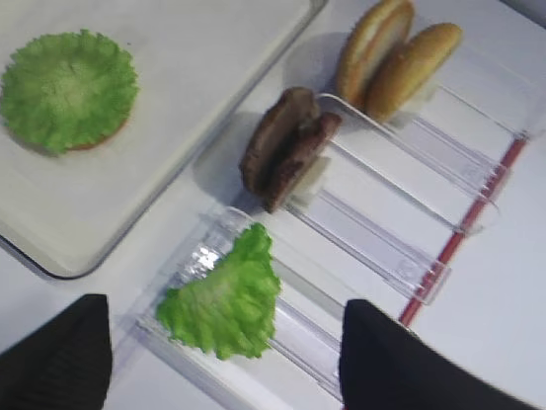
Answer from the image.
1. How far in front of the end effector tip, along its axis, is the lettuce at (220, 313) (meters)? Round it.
0.19
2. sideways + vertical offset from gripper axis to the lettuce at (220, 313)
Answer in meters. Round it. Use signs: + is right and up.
-0.01, -0.12
